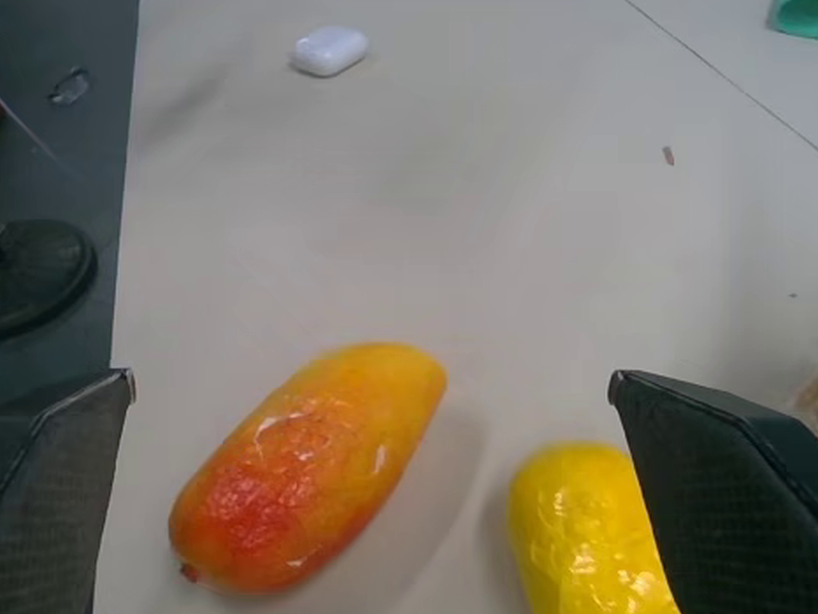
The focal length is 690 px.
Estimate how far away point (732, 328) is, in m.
0.286
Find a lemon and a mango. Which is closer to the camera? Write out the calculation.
Lemon: pixel (588, 560), depth ≈ 18.2 cm
Mango: pixel (295, 481), depth ≈ 20.4 cm
Comparison: 18.2 < 20.4
Answer: lemon
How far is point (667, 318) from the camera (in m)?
0.293
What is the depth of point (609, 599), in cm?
17.7
